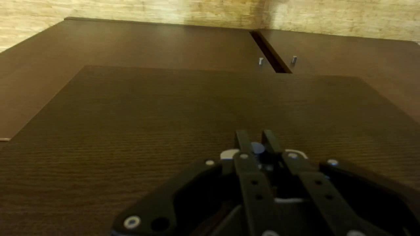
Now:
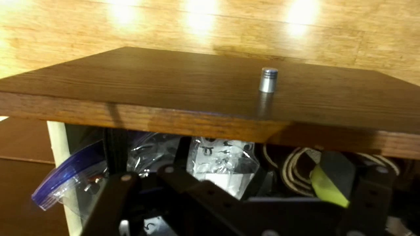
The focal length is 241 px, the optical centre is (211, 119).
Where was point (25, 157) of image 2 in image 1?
out of view
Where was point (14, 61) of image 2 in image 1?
out of view
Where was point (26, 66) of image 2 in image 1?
out of view
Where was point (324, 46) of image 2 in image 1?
out of view
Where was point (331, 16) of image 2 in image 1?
out of view
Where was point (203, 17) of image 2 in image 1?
out of view
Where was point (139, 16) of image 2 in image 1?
out of view
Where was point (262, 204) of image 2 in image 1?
on the gripper
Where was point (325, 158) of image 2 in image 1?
on the gripper
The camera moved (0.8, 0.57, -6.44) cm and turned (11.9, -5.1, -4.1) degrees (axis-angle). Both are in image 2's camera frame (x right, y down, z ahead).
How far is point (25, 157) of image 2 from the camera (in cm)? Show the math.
Match in image 1: out of view, so can't triangulate
Depth ≈ 42.8 cm
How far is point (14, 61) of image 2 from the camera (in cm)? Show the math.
Match in image 1: out of view, so can't triangulate
Depth ≈ 112.9 cm
